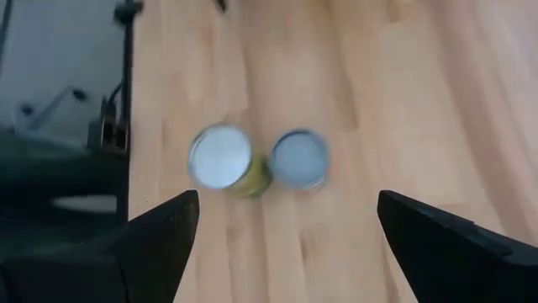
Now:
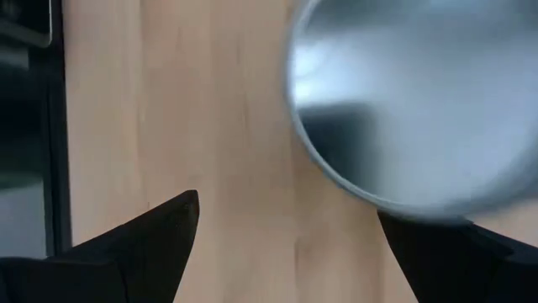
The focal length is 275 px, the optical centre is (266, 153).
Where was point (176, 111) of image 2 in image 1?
[176, 175]
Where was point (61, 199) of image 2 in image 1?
[125, 220]
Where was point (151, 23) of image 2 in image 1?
[167, 140]
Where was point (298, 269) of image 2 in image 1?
[228, 240]
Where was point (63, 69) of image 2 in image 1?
[130, 162]
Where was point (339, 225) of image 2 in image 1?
[243, 217]
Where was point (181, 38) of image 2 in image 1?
[179, 145]
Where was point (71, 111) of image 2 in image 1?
[132, 180]
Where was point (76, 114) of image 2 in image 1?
[134, 181]
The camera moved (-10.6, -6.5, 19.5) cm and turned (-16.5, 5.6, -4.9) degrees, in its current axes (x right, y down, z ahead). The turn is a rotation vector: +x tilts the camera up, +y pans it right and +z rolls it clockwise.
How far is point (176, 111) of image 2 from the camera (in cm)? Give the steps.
In image 1: (176, 175)
Lens distortion: small
With the camera's turn undone = (176, 175) rotated by (16.5, -5.6, 4.9) degrees = (144, 85)
Shift in x = 144 - 176 = -32 px
Pixels from centre = 144 - 266 = -122 px
Depth = (focal length * move right - pixels from centre * move ahead) / shift = (275 * (-10.6) - (-122) * 19.5) / (-32) = (-2915 - (-2379)) / (-32) = -536 / (-32) = 16.8 cm
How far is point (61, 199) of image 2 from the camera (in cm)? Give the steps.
In image 1: (125, 220)
Lens distortion: small
With the camera's turn undone = (125, 220) rotated by (16.5, -5.6, 4.9) degrees = (91, 127)
Shift in y = 127 - 199 = -72 px
Pixels from centre = 127 - 153 = -26 px
Depth = (focal length * move down - pixels from centre * move ahead) / shift = (275 * (-6.5) - (-26) * 19.5) / (-72) = (-1787.5 - (-507)) / (-72) = -1280.5 / (-72) = 17.8 cm
